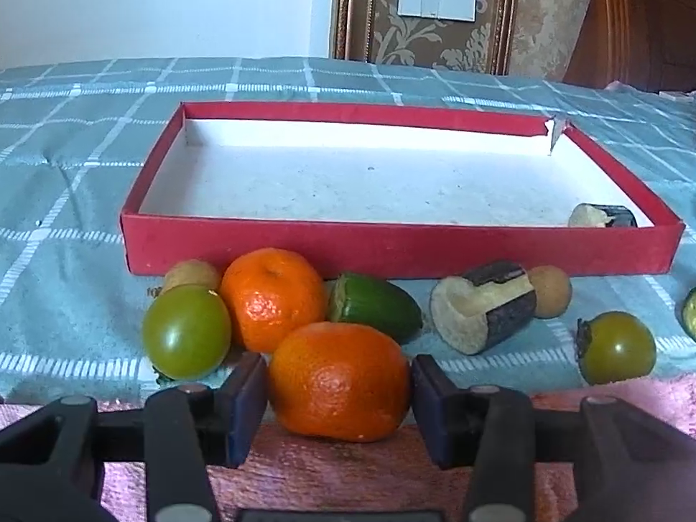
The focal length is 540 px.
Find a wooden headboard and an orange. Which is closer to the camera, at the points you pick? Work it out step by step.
Wooden headboard: at (656, 28), depth ≈ 114.0 cm
Orange: at (337, 381), depth ≈ 13.4 cm
Compare the depths: 13.4 < 114.0
Answer: orange
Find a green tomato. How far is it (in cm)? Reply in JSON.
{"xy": [185, 329], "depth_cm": 17.9}
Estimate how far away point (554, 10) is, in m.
1.132
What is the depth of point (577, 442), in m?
0.089
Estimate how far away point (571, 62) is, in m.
1.183
